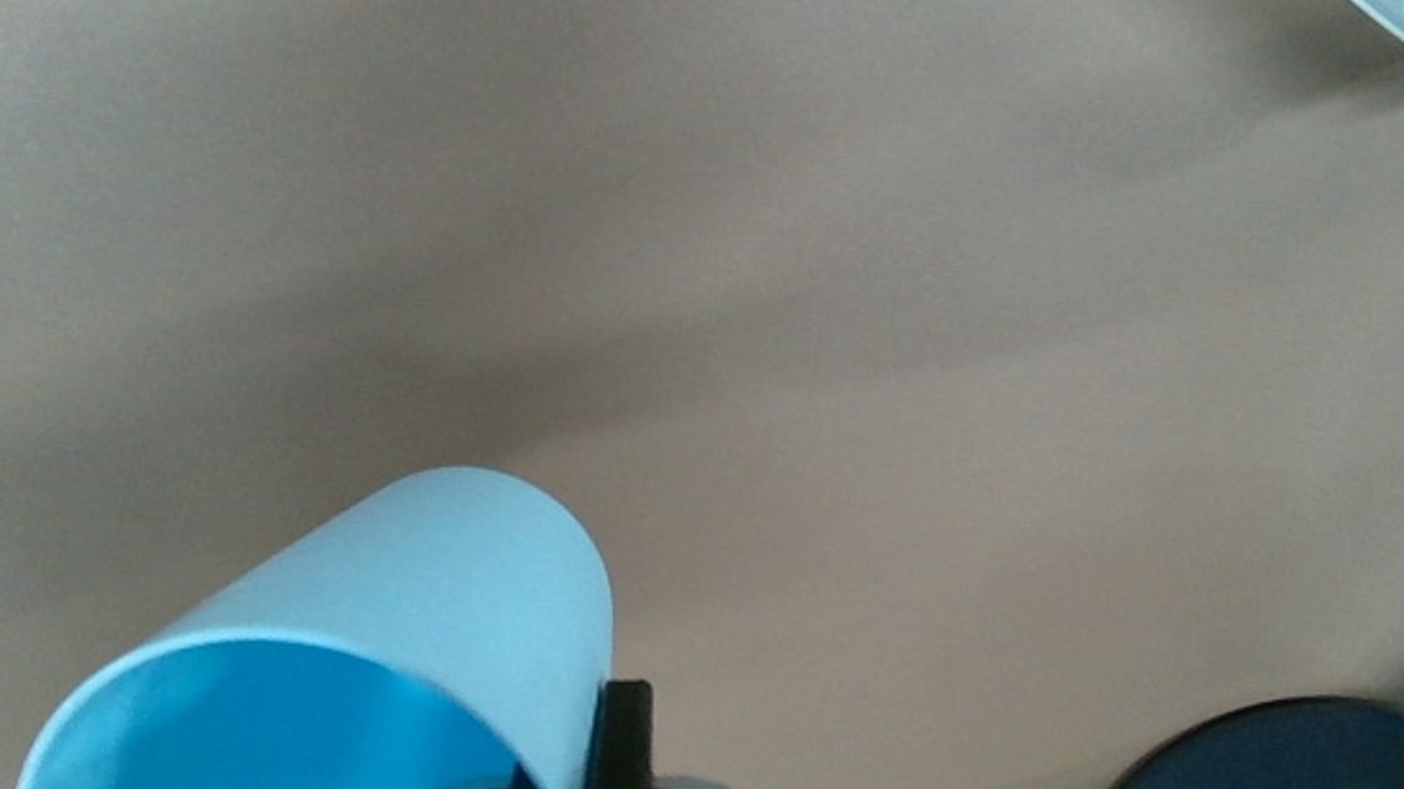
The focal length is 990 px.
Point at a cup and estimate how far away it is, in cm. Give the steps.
Position in the image: (414, 654)
Opposite edges: (49, 720), (604, 680)
Apparent size = √((604 − 49)² + (720 − 680)²) = 556 px
Real size ≈ 7.8 cm
Distance from the camera = focal length × real size ÷ apparent size = 990 × 7.8 ÷ 556 = 13.9 cm
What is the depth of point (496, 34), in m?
0.27
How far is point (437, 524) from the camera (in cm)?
16.8
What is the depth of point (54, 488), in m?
0.33
